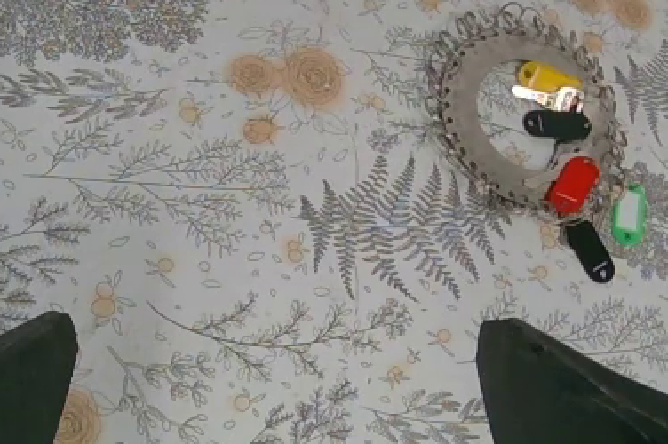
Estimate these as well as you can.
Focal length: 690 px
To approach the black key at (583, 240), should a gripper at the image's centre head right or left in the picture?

right

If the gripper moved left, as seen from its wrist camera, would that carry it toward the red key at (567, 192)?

no

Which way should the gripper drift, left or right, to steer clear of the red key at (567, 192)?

left

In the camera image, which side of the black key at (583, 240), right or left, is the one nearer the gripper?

left

